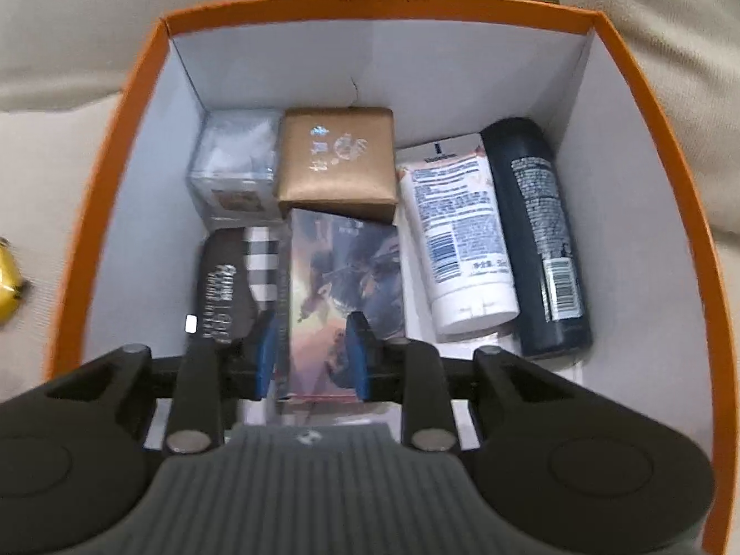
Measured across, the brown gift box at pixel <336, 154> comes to 60 millimeters.
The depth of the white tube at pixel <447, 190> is 224 millimeters.
